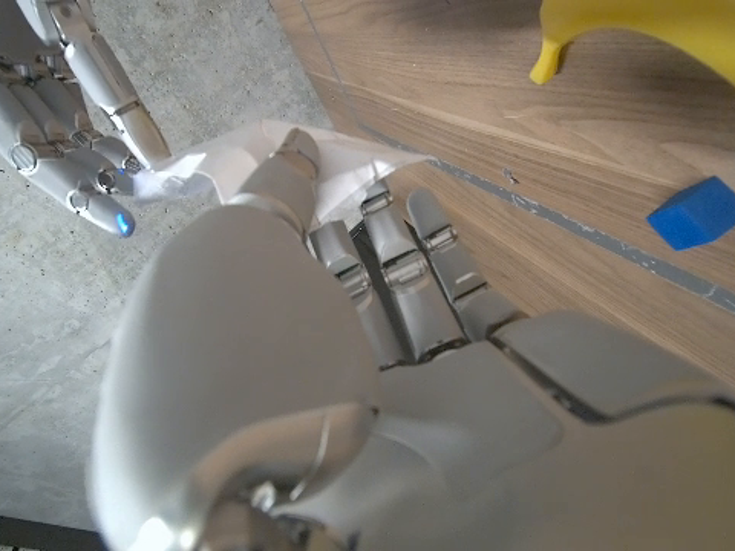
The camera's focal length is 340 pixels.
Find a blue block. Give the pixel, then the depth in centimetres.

(699, 211), 20.7 centimetres

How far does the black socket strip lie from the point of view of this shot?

Not in the image.

